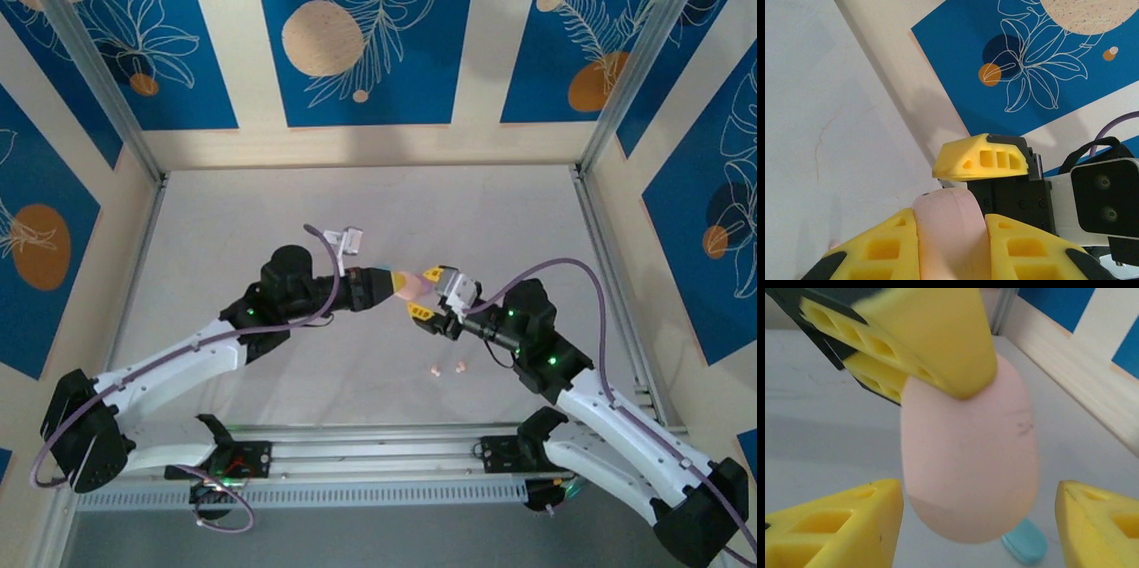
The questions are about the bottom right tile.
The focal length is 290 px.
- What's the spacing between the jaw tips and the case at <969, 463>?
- Approximately 0.8 inches.
